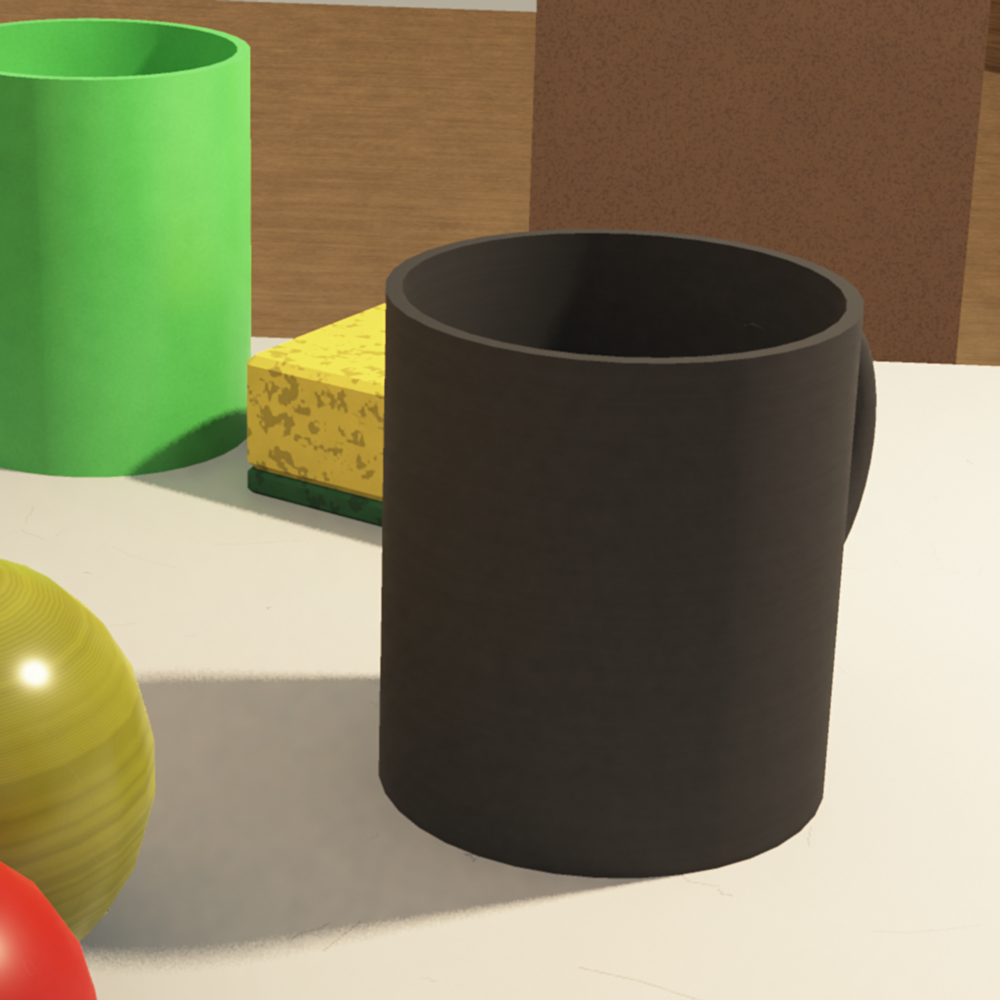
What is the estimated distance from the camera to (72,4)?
4768 millimetres

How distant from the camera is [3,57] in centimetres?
66.0

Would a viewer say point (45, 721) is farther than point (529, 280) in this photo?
No

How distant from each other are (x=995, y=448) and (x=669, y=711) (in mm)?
256

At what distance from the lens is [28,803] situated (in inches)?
14.93

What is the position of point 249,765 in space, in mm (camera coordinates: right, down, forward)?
(-47, 50, 490)

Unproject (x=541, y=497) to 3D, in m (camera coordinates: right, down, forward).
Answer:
(0.007, 0.000, 0.431)

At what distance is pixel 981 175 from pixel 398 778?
131.98 inches

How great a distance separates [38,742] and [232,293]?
27.4cm

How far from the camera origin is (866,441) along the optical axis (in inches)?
20.59

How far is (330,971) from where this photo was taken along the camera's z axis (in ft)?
1.384

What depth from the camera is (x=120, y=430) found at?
0.630 metres

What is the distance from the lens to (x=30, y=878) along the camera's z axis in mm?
382

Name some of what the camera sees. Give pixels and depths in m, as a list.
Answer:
- mug (615, 544): 0.431 m

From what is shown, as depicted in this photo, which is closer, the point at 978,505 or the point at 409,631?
the point at 409,631

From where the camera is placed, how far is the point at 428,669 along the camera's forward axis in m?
0.456

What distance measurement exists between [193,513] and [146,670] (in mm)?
89

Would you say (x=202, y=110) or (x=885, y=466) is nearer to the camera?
(x=202, y=110)
